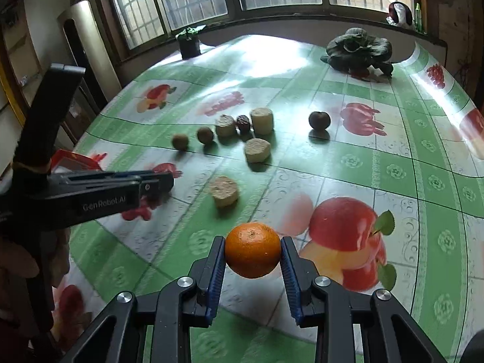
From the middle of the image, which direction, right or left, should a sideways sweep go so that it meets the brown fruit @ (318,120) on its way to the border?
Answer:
right
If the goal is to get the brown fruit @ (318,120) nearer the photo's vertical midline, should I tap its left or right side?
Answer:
right
